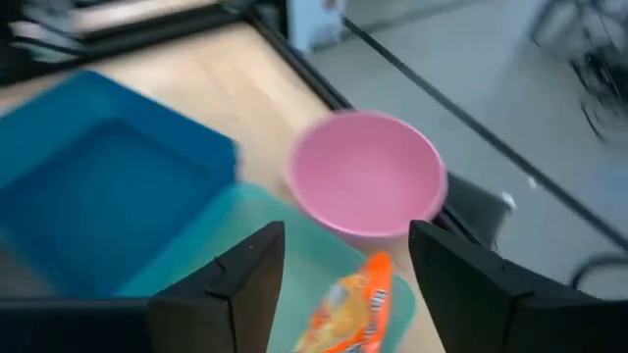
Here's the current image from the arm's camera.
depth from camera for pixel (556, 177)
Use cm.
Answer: 146.5 cm.
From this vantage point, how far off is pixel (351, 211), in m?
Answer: 0.337 m.
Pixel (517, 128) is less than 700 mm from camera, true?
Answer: No.
